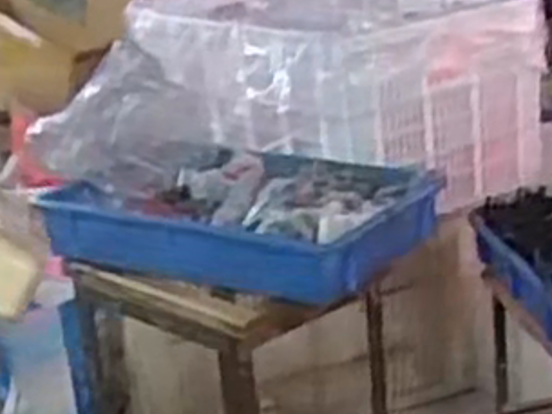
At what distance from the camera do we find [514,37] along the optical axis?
1901mm

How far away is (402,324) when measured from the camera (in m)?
2.041

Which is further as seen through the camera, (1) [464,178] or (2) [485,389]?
(2) [485,389]

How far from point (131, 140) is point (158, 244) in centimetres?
26.8

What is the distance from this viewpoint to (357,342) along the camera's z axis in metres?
2.045

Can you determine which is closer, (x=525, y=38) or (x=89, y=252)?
(x=89, y=252)

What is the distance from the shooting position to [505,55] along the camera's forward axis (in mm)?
1900

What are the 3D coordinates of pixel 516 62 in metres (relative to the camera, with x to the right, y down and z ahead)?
(0.371, -0.224, 1.933)

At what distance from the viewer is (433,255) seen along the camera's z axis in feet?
6.660

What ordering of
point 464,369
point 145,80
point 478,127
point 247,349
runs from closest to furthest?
point 247,349
point 145,80
point 478,127
point 464,369

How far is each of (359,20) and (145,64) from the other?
2.329 feet

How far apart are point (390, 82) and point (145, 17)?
1.822 ft

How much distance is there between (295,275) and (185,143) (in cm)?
41.7

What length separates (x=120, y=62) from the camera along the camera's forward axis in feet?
5.345

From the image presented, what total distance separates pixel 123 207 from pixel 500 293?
1.822ft

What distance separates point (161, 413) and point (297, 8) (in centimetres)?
76.4

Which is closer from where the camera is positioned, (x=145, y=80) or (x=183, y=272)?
(x=183, y=272)

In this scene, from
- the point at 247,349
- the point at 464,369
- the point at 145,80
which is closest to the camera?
the point at 247,349

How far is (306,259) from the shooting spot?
53.24 inches

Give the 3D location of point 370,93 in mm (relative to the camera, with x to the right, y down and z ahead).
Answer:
(132, -160, 1771)

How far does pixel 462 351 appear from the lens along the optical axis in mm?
2077

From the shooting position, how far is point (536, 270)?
1.547m

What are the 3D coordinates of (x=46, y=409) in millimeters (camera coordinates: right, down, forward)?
(-359, 318, 2002)
